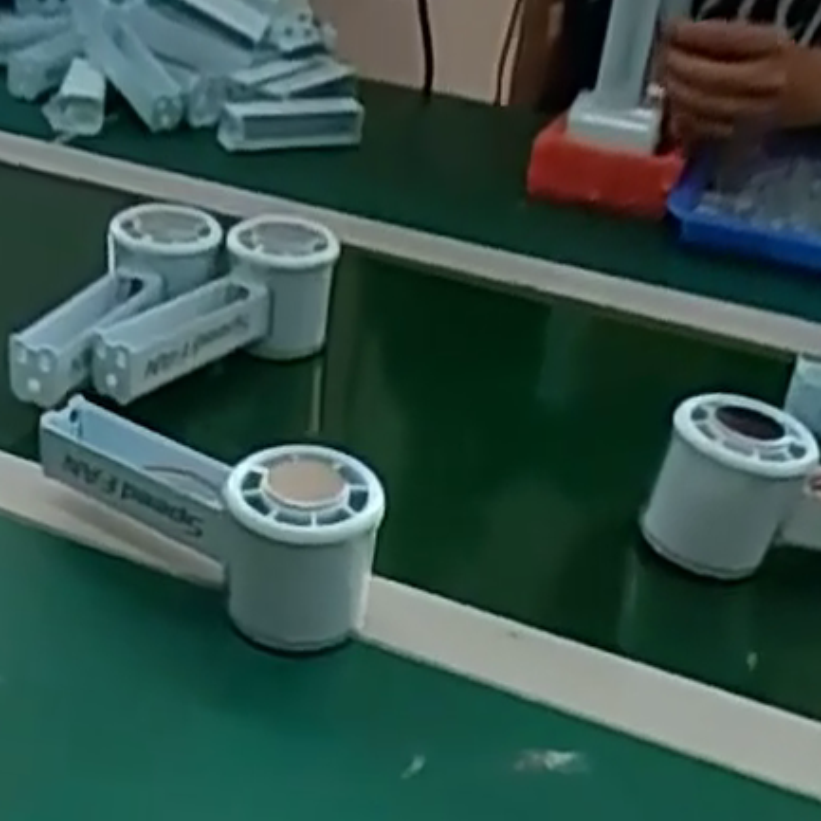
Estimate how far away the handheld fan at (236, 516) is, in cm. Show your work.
Opposite edges: (39, 462), (379, 531)
True size ≈ 13.7 cm
Size in pixels = sqrt((379 - 39)^2 + (531 - 462)^2) = 347 px
Focal length ≈ 1350 px
Depth = focal length * true size / size in pixels = 1350 * 13.7 / 347 = 53.3 cm
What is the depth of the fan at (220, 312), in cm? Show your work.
Opposite edges: (94, 342), (333, 279)
True size ≈ 12.3 cm
Size in pixels = sqrt((333 - 94)^2 + (342 - 279)^2) = 247 px
Depth = focal length * true size / size in pixels = 1350 * 12.3 / 247 = 67.2 cm
